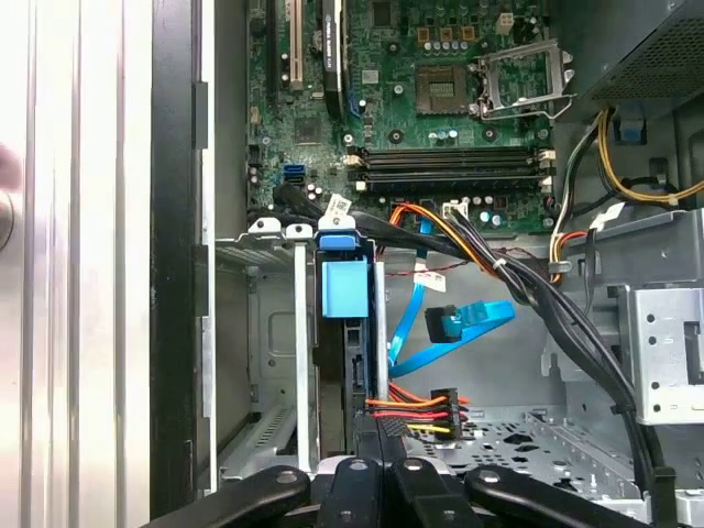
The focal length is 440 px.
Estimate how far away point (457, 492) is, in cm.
10.3
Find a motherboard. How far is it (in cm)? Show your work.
Pixel: (367, 88)
Edge pixels: (249, 118), (547, 118)
Size in the image = 547 - 249 = 298 px
True size ≈ 23.9 cm
Depth = focal length × true size / size in the image = 440 × 23.9 / 298 = 35.3 cm
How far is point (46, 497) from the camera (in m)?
0.36
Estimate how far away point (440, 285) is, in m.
0.30
